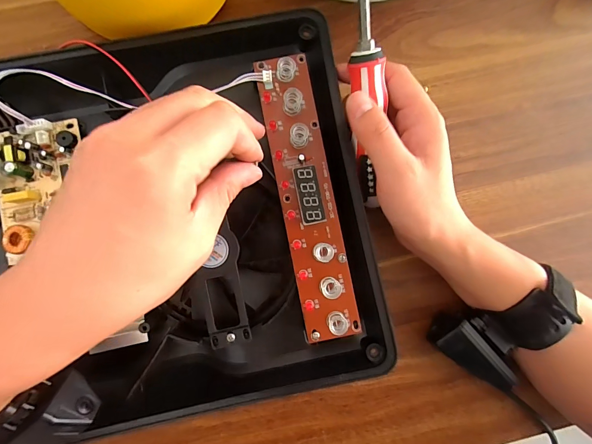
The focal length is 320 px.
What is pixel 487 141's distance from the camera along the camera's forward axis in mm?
298

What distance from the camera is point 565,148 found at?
0.983 feet

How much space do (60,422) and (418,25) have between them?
408 millimetres

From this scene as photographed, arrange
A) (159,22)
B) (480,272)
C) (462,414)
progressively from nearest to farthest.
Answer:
(480,272) < (159,22) < (462,414)

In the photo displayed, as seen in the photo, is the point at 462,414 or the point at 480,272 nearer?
the point at 480,272

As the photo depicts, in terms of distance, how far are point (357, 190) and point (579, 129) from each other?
24.1 centimetres

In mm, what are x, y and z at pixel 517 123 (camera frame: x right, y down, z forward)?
(207, -92, 299)

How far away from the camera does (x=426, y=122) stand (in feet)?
0.70

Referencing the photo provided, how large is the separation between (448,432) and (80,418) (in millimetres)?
283

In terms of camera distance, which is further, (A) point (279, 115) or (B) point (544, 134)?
(B) point (544, 134)

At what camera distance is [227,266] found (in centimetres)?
23.7

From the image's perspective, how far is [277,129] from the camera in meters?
0.24

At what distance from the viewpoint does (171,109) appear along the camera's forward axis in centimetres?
15.0

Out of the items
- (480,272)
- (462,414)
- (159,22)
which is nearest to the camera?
(480,272)

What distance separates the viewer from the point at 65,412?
18.8cm

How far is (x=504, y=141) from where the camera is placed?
29.7cm

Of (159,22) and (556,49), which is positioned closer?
(159,22)

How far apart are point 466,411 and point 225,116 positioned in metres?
0.31

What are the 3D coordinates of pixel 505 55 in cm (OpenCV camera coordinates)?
(19.7, -15.7, 30.2)

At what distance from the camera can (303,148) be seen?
0.24 m

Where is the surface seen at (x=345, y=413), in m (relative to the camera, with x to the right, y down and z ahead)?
(0.043, 0.165, 0.276)

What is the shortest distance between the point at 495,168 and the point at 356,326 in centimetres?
19.8

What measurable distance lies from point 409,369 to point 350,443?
3.17 inches
